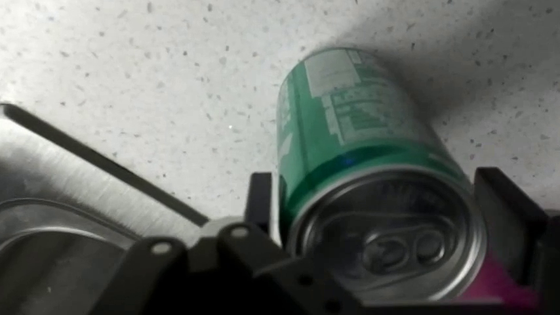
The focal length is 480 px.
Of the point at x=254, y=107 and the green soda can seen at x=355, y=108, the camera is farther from the point at x=254, y=107.
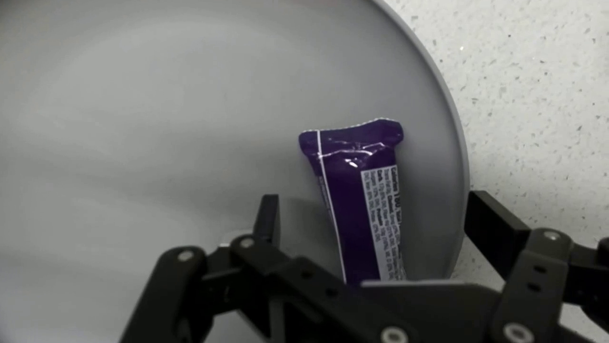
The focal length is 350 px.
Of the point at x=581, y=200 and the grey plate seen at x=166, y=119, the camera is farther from the point at x=581, y=200.
